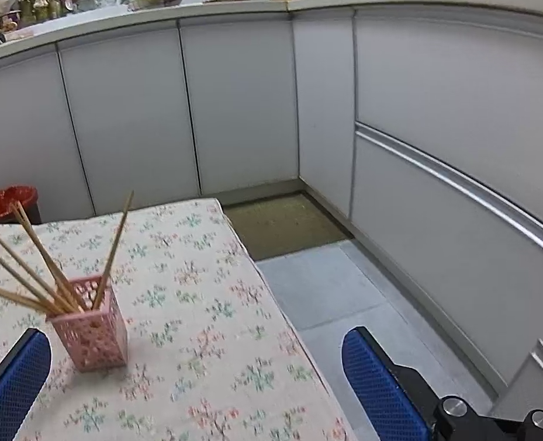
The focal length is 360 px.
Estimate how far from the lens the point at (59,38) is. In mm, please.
872 mm or so.
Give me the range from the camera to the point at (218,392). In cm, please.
I'd estimate 36.5 cm.
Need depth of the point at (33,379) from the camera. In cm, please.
Estimated at 8.1 cm.
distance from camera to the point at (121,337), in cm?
Looks like 40.1 cm.
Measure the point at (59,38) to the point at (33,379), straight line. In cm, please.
Estimated: 115.1 cm.
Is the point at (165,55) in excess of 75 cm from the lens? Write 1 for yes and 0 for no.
1
